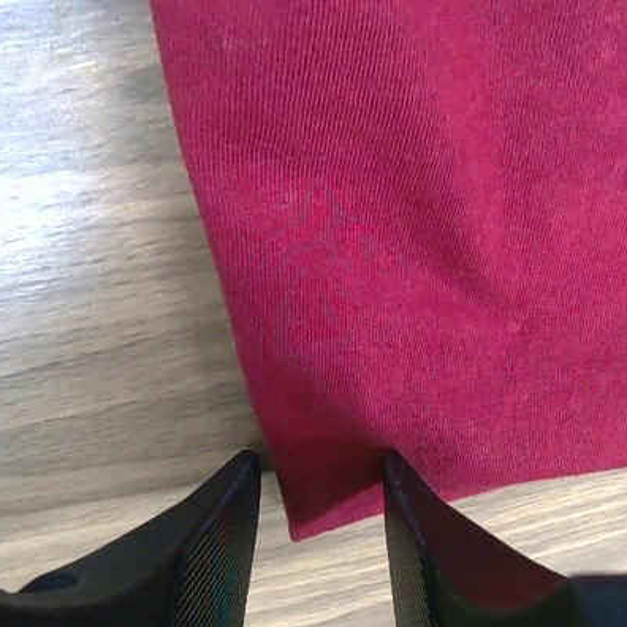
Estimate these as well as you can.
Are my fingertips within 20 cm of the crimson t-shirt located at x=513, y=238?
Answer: Yes.
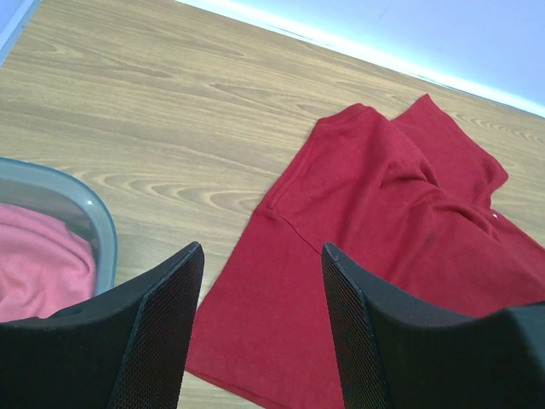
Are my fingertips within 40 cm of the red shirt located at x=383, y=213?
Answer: Yes.
